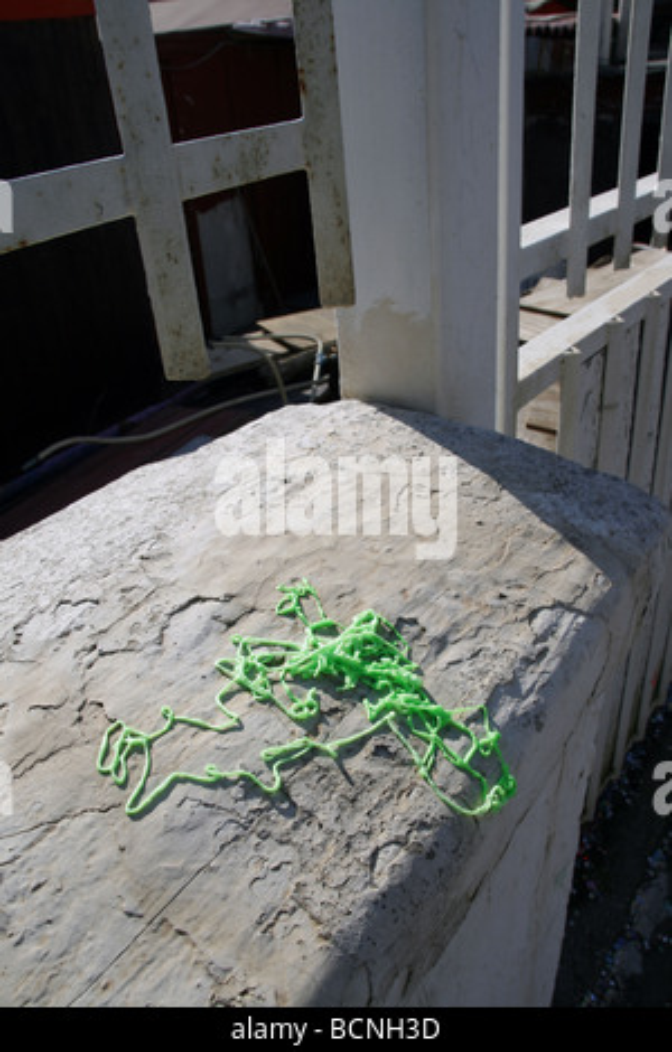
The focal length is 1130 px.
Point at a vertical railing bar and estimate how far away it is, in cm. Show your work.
Position in the image: (614, 404)
Edges: (612, 473), (617, 318)
Size in pixels = sqrt((617 - 612)^2 + (473 - 318)^2) = 155 px
Physical size: about 18.3 cm
Distance = focal length * physical size / size in pixels = 1130 * 18.3 / 155 = 133.4 cm
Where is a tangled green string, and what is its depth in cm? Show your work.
Position in the image: (343, 665)
Edges: (106, 733), (482, 710)
Size in pixels = sqrt((482 - 106)^2 + (733 - 710)^2) = 377 px
Physical size: about 26.3 cm
Distance = focal length * physical size / size in pixels = 1130 * 26.3 / 377 = 78.8 cm
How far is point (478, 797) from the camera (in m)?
0.762
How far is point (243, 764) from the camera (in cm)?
75.4
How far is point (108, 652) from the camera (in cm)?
81.1
